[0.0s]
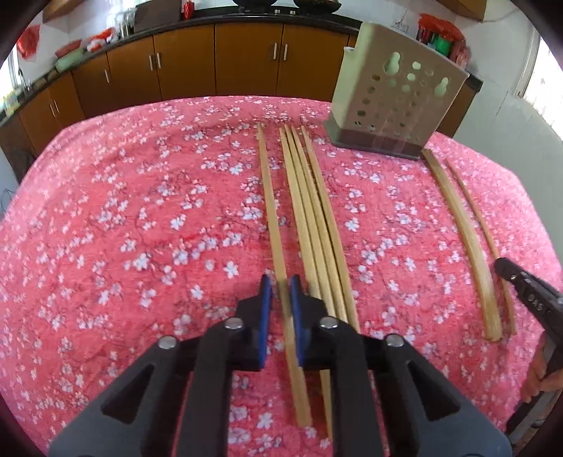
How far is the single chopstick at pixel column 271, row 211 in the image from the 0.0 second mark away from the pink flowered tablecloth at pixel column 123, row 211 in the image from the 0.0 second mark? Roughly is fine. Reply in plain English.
12 centimeters or so.
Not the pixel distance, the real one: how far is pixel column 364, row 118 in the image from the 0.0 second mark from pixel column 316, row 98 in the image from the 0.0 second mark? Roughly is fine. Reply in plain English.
Close to 125 centimeters.
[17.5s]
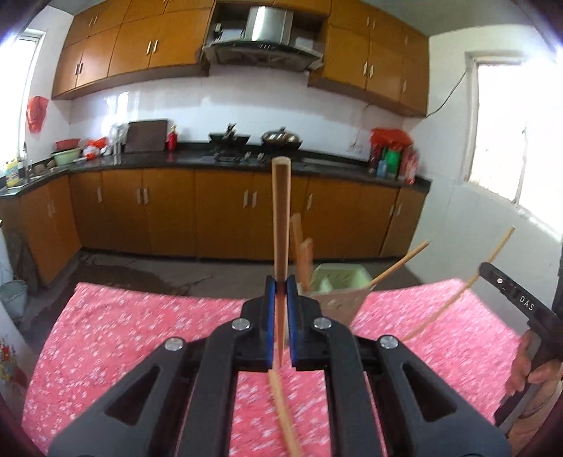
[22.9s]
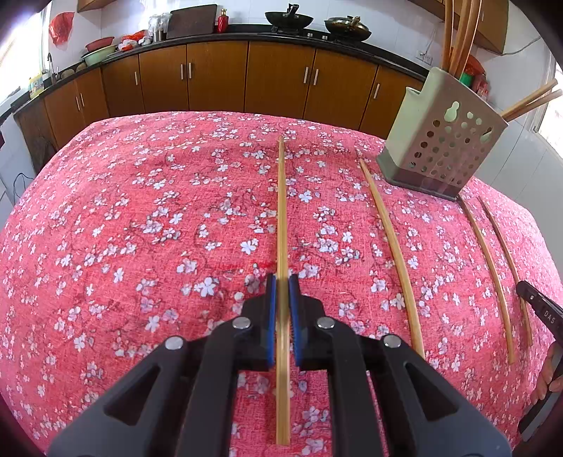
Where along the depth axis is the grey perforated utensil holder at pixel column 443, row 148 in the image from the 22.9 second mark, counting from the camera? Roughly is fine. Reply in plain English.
It's about 17 centimeters away.
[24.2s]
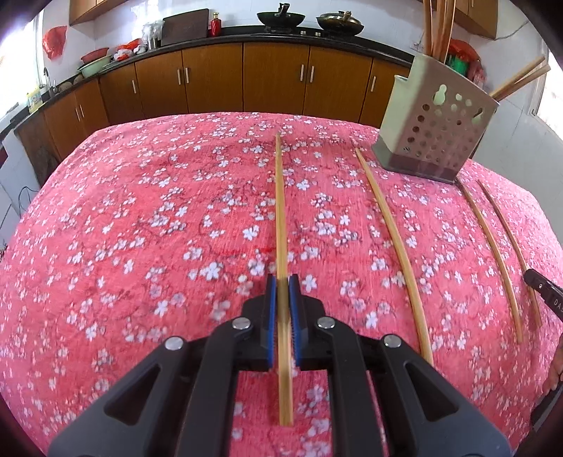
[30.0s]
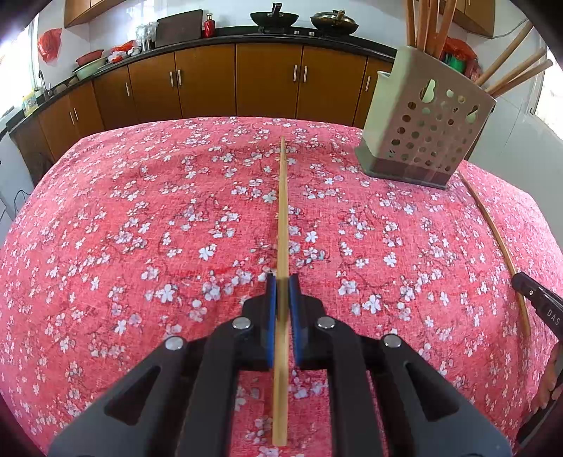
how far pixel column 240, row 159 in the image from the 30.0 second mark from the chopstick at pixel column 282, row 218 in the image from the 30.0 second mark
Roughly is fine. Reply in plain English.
approx 10 centimeters
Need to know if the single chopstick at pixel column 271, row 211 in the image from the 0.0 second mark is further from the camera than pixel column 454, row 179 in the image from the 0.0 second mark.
No
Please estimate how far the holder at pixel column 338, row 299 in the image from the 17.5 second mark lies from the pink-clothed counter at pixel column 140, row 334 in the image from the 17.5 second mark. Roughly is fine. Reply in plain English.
Around 36 centimeters, point to point.
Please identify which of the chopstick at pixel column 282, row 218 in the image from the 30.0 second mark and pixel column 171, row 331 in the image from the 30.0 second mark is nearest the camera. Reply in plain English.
It's pixel column 171, row 331 in the image from the 30.0 second mark.
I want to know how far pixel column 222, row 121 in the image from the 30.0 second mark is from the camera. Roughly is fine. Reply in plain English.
Estimated at 27 centimeters.
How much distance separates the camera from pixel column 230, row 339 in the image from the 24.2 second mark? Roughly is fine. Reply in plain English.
It's about 6 centimeters away.
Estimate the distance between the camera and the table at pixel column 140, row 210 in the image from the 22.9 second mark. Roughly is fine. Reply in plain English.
About 15 centimeters from the camera.
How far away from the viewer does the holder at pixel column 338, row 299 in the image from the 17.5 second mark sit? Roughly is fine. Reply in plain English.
Roughly 32 centimeters from the viewpoint.
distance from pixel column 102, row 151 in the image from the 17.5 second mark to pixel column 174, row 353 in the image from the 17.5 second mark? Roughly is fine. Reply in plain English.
Roughly 223 centimeters.
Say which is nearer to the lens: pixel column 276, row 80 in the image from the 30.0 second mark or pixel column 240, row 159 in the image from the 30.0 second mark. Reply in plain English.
Pixel column 240, row 159 in the image from the 30.0 second mark is closest.
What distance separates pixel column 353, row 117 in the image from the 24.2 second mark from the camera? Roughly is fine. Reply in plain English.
It's about 122 centimeters away.
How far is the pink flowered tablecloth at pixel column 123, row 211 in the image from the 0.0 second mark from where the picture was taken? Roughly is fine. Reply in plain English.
Maybe 14 centimeters.
